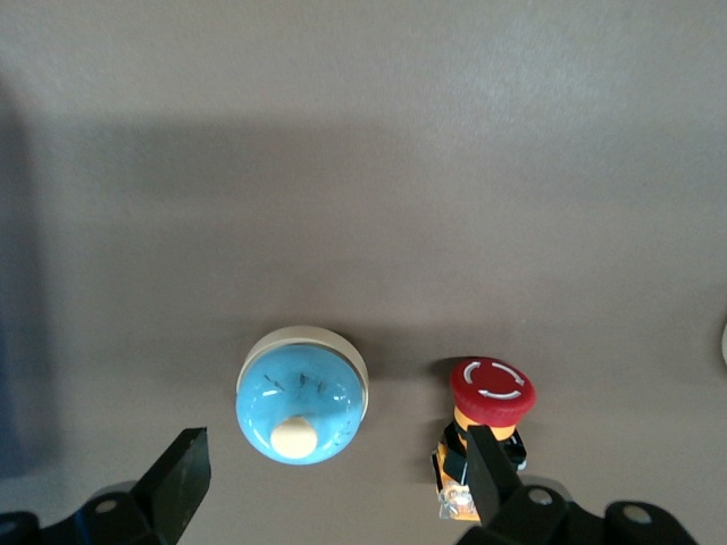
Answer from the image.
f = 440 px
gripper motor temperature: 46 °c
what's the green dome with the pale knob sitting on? the dome is actually blue, and it's on a plain greyish surface.
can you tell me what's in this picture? a gripper's two black fingers reach in over a plain greyish surface, with a shiny blue dome that has a cream rim and knob, and a push button on a yellow and black body.
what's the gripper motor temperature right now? 46 °c
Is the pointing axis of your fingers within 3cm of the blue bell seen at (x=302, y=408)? Yes.
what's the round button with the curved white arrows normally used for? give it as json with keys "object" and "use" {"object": "emergency stop button", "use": "pressing to quickly shut off a machine"}
